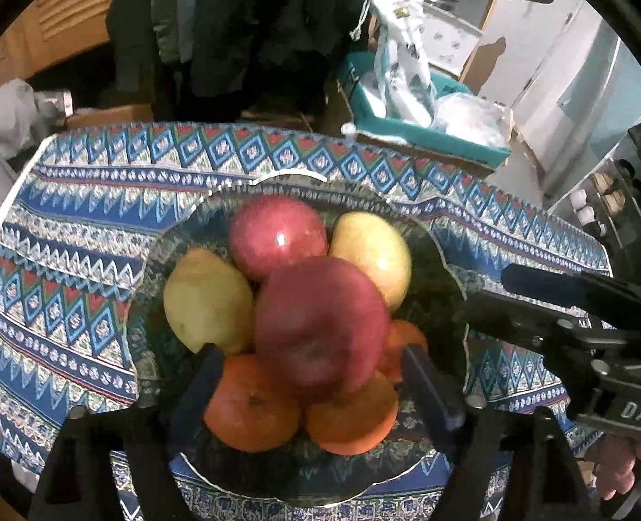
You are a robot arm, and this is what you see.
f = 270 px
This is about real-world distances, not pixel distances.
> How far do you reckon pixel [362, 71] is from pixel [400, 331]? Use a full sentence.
From pixel [362, 71] to pixel [400, 331] it is 20.9 in.
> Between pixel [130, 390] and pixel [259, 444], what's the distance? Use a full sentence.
Measured point to point, pixel [130, 390] and pixel [259, 444] are 4.7 in apart.
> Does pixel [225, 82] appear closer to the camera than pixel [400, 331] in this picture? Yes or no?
No
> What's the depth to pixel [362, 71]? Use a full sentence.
The distance from the camera to pixel [362, 71] comes out to 18.1 in.
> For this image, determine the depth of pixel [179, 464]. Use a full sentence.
In camera coordinates, pixel [179, 464] has a depth of 5.2 in.
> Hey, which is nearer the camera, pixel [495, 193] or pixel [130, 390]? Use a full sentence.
Of pixel [495, 193] and pixel [130, 390], the lower depth value goes to pixel [130, 390].
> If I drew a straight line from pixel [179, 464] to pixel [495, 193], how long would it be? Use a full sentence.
Pixel [179, 464] and pixel [495, 193] sit about 18.1 in from each other.
